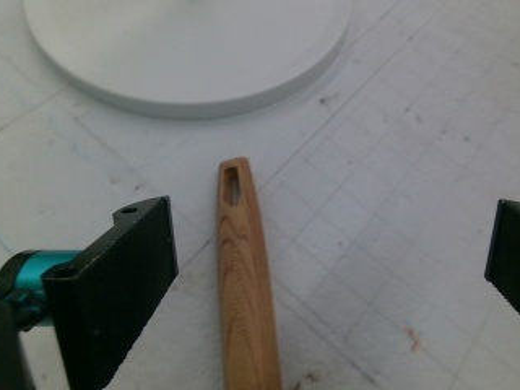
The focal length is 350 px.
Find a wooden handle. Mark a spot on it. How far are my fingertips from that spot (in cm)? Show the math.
Where the fingertips would meet: pixel (328, 215), depth ~ 11.2 cm
Wooden handle: pixel (249, 329), depth ~ 13.1 cm
Forward = object depth - fingertip depth = 13.1 - 11.2 = 1.9 cm
Right of the fingertips ~ -2.8 cm
Down from the fingertips ~ 4.4 cm
Straight-line distance = sqrt(forward**2 + right**2 + down**2) = sqrt(1.9**2 + (-2.8)**2 + 4.4**2) = 5.6 cm
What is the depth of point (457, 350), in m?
0.155
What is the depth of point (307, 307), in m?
0.157
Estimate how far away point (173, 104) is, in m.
0.185
